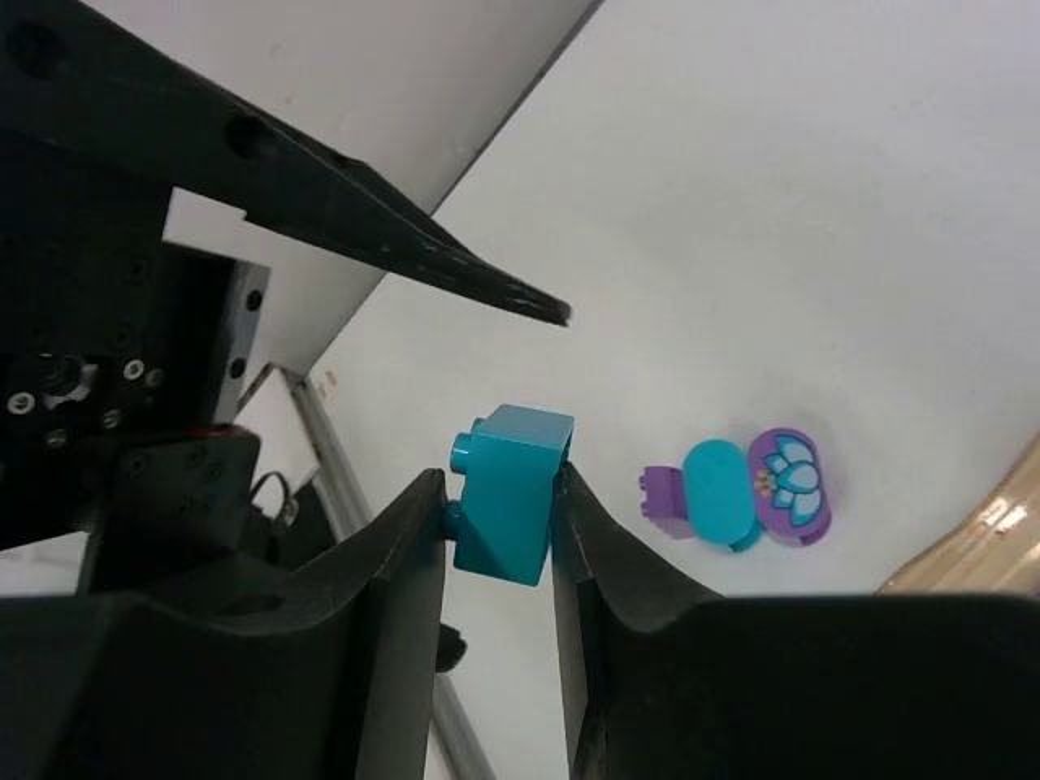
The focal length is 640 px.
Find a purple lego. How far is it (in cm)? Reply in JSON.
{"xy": [662, 507], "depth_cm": 37.2}
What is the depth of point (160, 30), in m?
0.569
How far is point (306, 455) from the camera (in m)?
0.699
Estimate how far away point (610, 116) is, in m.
0.599
